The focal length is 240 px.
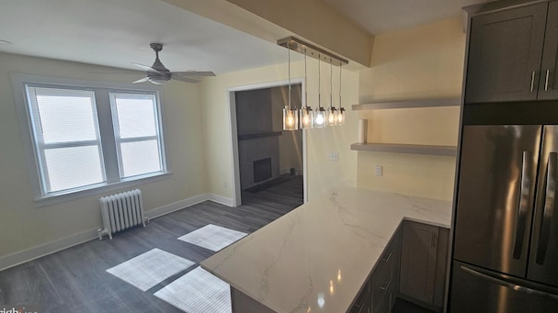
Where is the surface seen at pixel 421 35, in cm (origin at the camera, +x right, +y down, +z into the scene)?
(141, -120, 237)

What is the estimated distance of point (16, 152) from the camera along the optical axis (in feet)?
9.98

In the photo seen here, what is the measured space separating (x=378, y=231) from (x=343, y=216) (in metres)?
0.37

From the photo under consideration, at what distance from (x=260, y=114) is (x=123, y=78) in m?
3.17

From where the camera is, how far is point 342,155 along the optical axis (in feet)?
10.9

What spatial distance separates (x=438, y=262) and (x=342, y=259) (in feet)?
3.68

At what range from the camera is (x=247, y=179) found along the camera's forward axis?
6.13 metres

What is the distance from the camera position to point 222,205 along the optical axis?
5.03 meters

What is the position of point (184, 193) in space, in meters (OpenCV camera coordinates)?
(-1.94, 0.76, 4.94)

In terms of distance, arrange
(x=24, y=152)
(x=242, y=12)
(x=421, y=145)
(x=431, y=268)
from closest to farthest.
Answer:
(x=242, y=12), (x=431, y=268), (x=421, y=145), (x=24, y=152)

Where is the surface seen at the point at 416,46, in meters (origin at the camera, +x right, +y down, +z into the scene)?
(1.39, -1.11, 2.40)

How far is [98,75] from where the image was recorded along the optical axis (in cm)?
366

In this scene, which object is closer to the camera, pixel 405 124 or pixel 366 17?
pixel 366 17

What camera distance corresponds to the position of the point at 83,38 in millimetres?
2452

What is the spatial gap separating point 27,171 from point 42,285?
1.46 m

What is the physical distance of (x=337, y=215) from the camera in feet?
6.95

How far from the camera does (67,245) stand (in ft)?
11.4

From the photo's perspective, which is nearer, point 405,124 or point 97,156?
point 405,124

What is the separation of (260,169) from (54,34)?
4705mm

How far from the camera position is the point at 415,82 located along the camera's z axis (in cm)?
245

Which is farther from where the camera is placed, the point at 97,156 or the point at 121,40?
the point at 97,156

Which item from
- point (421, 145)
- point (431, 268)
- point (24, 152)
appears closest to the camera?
point (431, 268)

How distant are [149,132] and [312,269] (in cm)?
411
